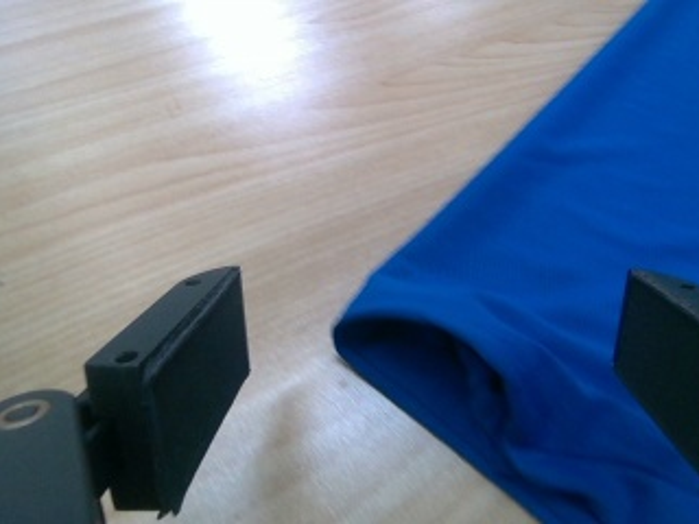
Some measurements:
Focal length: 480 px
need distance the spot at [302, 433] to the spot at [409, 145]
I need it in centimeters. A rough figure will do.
Roughly 11 centimeters.
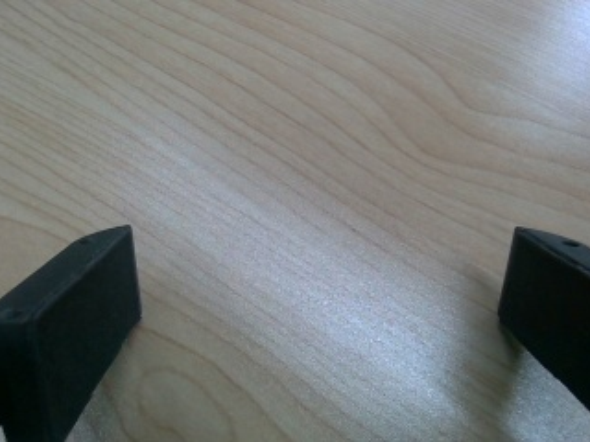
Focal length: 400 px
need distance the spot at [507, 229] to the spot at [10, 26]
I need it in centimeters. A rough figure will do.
Roughly 18 centimeters.
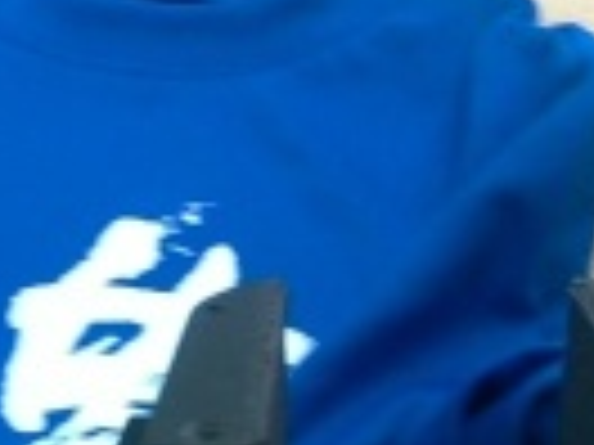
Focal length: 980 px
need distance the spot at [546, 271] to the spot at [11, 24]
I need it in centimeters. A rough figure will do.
Roughly 14 centimeters.
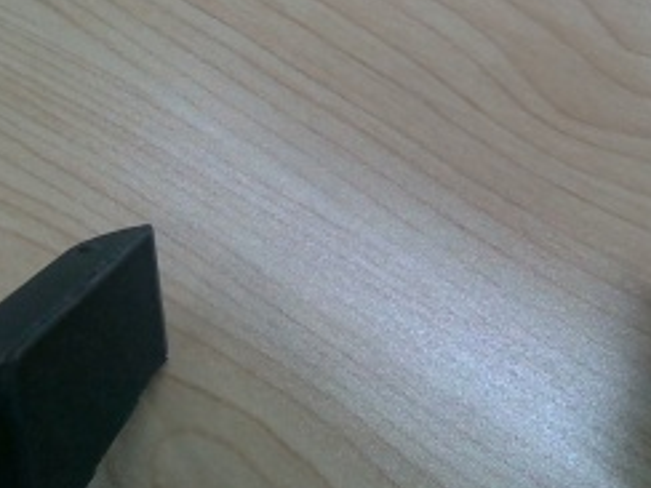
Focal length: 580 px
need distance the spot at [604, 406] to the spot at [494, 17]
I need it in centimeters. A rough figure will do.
Roughly 9 centimeters.
